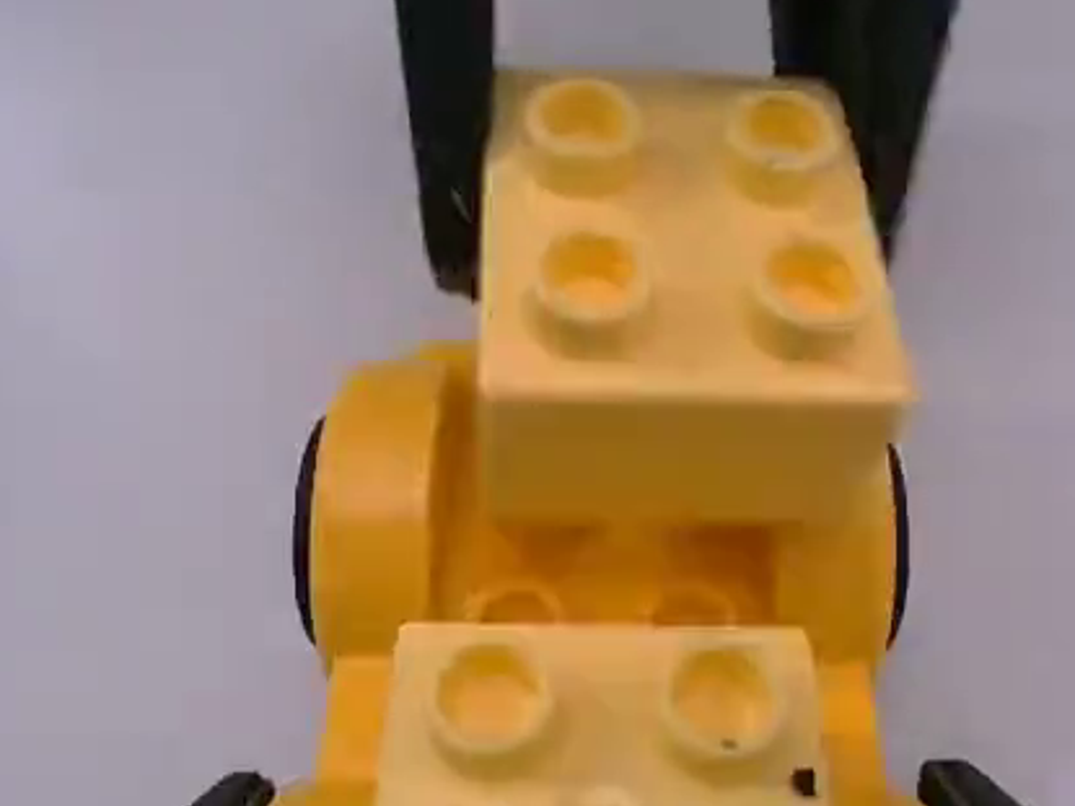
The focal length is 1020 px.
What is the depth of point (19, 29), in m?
0.200
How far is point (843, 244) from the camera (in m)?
0.080
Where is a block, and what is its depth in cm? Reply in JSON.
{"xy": [695, 364], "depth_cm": 7.5}
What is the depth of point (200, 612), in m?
0.123
